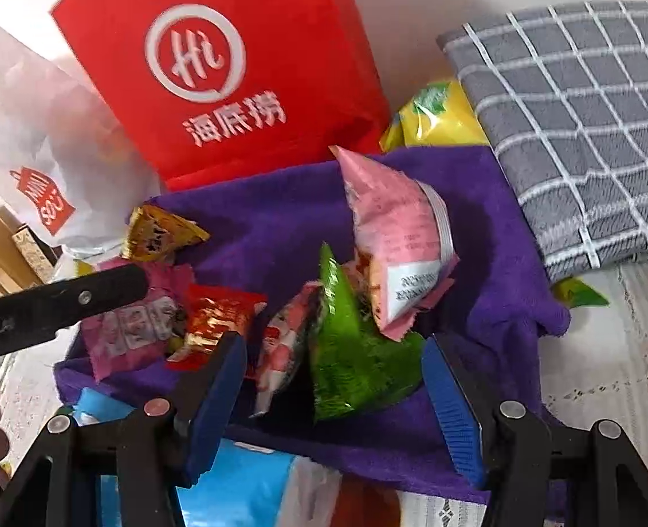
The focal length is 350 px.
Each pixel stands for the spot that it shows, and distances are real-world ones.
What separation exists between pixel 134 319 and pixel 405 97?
1.039 feet

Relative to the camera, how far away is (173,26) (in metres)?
0.20

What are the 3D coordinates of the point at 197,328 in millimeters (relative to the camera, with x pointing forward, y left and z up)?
(210, 79, -41)

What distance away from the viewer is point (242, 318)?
219 millimetres

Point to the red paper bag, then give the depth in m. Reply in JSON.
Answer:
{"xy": [221, 46], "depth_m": 0.210}

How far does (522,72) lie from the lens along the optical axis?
0.698 feet

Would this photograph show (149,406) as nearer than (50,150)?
Yes

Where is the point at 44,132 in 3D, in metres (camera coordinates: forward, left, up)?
(0.252, 0.280, 0.125)

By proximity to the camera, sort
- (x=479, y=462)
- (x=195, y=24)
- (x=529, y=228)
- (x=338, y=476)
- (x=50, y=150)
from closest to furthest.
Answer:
(x=479, y=462), (x=338, y=476), (x=529, y=228), (x=195, y=24), (x=50, y=150)

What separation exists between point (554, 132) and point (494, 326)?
14.1 cm

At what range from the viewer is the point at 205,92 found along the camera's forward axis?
24.3 centimetres

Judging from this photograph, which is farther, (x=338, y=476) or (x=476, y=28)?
(x=476, y=28)

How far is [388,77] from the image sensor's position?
0.32 meters

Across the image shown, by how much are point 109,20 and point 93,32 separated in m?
0.02

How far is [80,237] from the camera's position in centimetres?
36.1

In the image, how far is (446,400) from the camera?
3.56 inches

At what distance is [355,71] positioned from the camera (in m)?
0.22

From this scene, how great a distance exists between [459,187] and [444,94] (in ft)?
0.30
